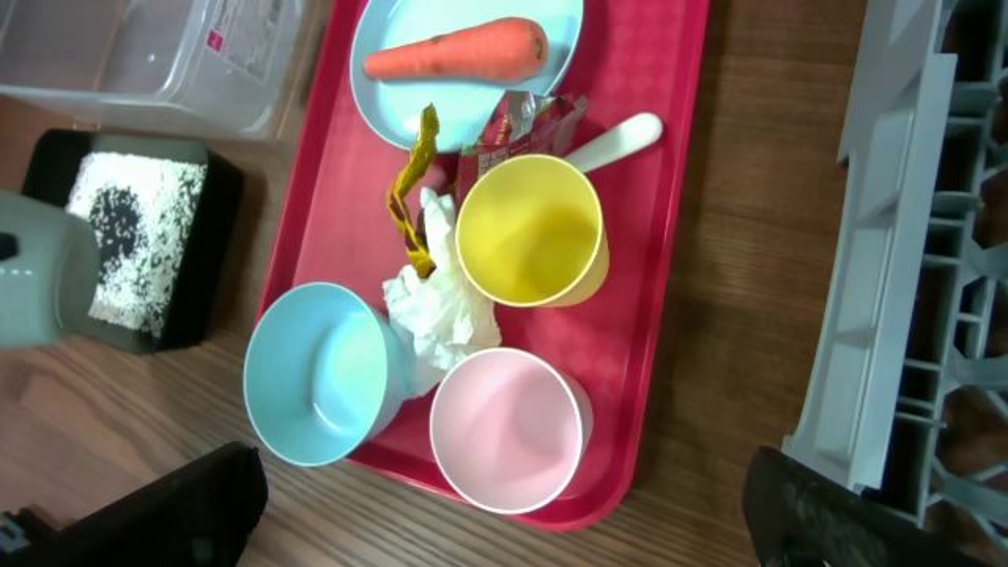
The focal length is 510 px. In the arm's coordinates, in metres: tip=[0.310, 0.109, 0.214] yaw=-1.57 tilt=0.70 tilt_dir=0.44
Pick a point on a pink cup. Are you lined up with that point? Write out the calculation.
Pink cup: at (509, 411)
Where the gripper would land if lowered straight down: (626, 409)
Gap right in the image ≈ -0.070 m
Gap up in the image ≈ -0.002 m
Image right, in the arm's axes = (cos(yaw), sin(yaw)) = (cos(-1.57), sin(-1.57)) = (0.001, -1.000)
Image up, in the arm's axes = (-sin(yaw), cos(yaw)) = (1.000, 0.001)
Move = gap right × image right + gap up × image up = -0.070 × (0.001, -1.000) + (-0.002) × (1.000, 0.001) = (-0.002, 0.070) m
Target = tip + move = (0.310, 0.109) + (-0.002, 0.070) = (0.308, 0.179) m
Length of the move = √((-0.002)² + 0.070²) = 0.070 m
Lined up (within 0.02 m)? 0.070 ≥ 0.02, so no
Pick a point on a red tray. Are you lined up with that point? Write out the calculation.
Red tray: at (635, 68)
Where the gripper would land if lowered straight down: (626, 409)
Gap right in the image ≈ 0.014 m
Gap up in the image ≈ 0.217 m
Image right, in the arm's axes = (cos(yaw), sin(yaw)) = (cos(-1.57), sin(-1.57)) = (0.001, -1.000)
Image up, in the arm's axes = (-sin(yaw), cos(yaw)) = (1.000, 0.001)
Move = gap right × image right + gap up × image up = 0.014 × (0.001, -1.000) + 0.217 × (1.000, 0.001) = (0.217, -0.014) m
Target = tip + move = (0.310, 0.109) + (0.217, -0.014) = (0.527, 0.095) m
Length of the move = √(0.217² + (-0.014)²) = 0.217 m
Lined up (within 0.02 m)? 0.217 ≥ 0.02, so no
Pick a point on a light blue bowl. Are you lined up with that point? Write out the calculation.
Light blue bowl: at (331, 364)
Where the gripper would land if lowered straight down: (626, 409)
Gap right in the image ≈ -0.218 m
Gap up in the image ≈ 0.027 m
Image right, in the arm's axes = (cos(yaw), sin(yaw)) = (cos(-1.57), sin(-1.57)) = (0.001, -1.000)
Image up, in the arm's axes = (-sin(yaw), cos(yaw)) = (1.000, 0.001)
Move = gap right × image right + gap up × image up = -0.218 × (0.001, -1.000) + 0.027 × (1.000, 0.001) = (0.027, 0.218) m
Target = tip + move = (0.310, 0.109) + (0.027, 0.218) = (0.337, 0.327) m
Length of the move = √(0.027² + 0.218²) = 0.220 m
Lined up (within 0.02 m)? 0.220 ≥ 0.02, so no
